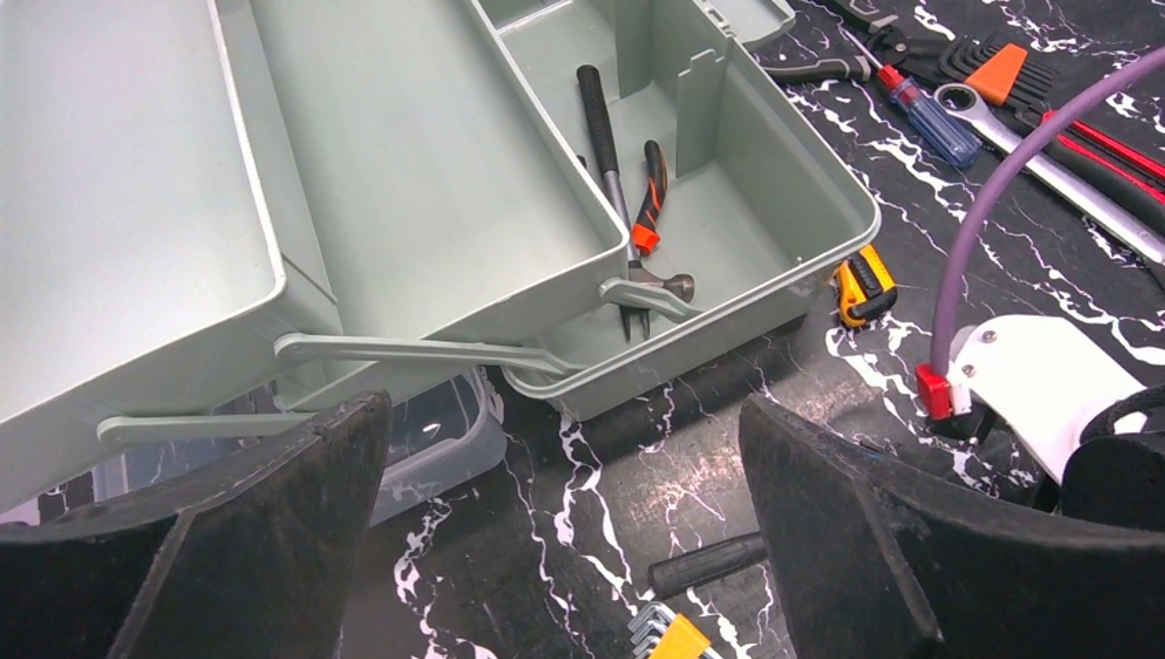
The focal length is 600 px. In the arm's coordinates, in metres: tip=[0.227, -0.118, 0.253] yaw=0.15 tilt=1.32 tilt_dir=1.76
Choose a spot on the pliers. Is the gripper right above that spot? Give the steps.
Pliers: pixel (654, 195)
Where the gripper would land: (630, 530)
Gap right in the picture ≈ 0.030 m
Gap up in the picture ≈ 0.233 m
Picture right, in the arm's axes = (cos(yaw), sin(yaw)) = (cos(0.15), sin(0.15)) = (0.989, 0.149)
Picture up, in the arm's axes = (-sin(yaw), cos(yaw)) = (-0.149, 0.989)
Move = gap right × picture right + gap up × picture up = 0.030 × (0.989, 0.149) + 0.233 × (-0.149, 0.989) = (-0.005, 0.235) m
Target = tip + move = (0.227, -0.118) + (-0.005, 0.235) = (0.222, 0.117) m
Distance to move = √((-0.005)² + 0.235²) = 0.235 m
Lined up (within 0.02 m)? 0.235 ≥ 0.02, so no
